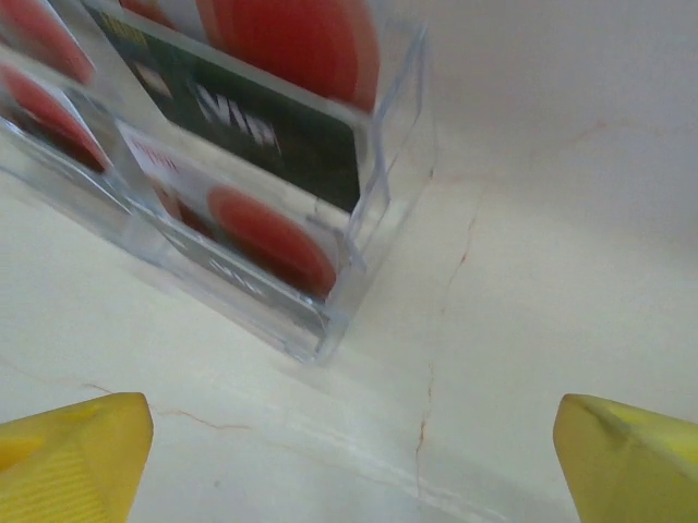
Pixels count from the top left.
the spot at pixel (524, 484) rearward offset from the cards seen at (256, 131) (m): 0.045
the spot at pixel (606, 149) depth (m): 0.168
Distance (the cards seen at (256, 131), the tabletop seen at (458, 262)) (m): 0.099
